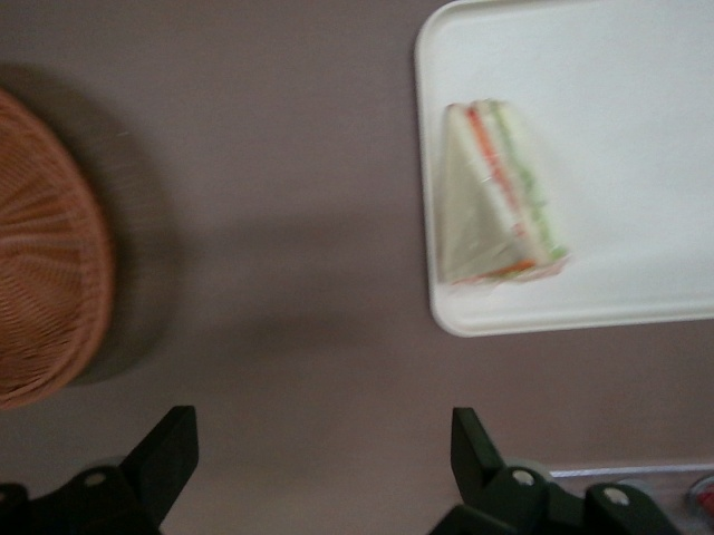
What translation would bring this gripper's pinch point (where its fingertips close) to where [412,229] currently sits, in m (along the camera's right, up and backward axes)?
(0.057, 0.090, -0.206)

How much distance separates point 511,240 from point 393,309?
0.12 metres

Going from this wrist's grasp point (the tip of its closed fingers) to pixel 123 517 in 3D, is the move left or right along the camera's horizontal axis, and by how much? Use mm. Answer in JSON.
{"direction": "left", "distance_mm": 34}

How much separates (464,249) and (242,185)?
193 millimetres

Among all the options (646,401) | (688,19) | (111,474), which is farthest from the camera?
(646,401)

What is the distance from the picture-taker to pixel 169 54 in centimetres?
34.0

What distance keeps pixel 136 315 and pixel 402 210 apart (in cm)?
26.6

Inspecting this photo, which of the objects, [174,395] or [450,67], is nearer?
[450,67]

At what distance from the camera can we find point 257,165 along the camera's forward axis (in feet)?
1.19

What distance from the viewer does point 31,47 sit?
343 mm

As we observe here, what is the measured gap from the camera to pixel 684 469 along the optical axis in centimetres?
42.1

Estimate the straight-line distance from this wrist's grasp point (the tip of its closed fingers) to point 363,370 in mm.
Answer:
251

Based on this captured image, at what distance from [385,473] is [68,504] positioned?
38.9cm

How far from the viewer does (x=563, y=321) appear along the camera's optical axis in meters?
0.39

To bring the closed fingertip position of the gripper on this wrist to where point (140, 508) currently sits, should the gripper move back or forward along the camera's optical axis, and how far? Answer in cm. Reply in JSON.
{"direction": "back", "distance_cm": 7.6}

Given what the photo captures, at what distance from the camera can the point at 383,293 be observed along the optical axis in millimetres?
388

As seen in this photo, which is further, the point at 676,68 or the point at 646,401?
the point at 646,401

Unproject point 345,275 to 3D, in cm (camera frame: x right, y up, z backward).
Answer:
(-1.3, -0.2, -38.5)

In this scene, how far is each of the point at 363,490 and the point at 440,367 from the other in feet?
0.53

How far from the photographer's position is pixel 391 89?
340mm

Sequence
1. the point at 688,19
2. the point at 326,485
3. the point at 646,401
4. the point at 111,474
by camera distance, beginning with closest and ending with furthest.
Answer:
the point at 111,474 → the point at 688,19 → the point at 646,401 → the point at 326,485

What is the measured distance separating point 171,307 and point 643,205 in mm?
420

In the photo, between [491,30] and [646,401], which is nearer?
[491,30]

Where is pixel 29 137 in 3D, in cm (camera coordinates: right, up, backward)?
(-25.0, 10.3, -32.5)

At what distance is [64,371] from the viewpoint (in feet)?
1.18

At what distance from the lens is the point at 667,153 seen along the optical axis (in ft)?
1.12

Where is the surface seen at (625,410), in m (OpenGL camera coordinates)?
(0.252, -0.130, -0.408)
